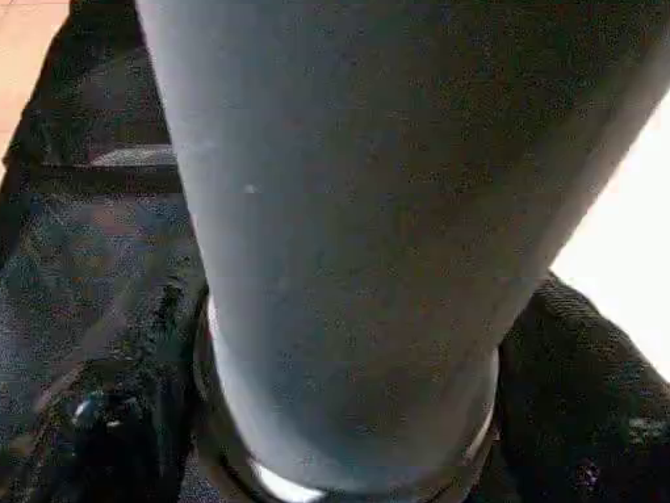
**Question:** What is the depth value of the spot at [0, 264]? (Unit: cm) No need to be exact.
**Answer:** 14 cm

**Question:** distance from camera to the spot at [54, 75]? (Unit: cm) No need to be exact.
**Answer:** 19 cm

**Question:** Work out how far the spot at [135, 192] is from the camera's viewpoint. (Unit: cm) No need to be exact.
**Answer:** 16 cm

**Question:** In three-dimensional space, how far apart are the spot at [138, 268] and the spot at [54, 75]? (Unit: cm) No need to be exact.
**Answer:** 10 cm

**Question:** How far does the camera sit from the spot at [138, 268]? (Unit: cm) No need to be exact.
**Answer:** 15 cm

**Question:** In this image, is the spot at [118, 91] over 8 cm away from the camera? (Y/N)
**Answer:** Y

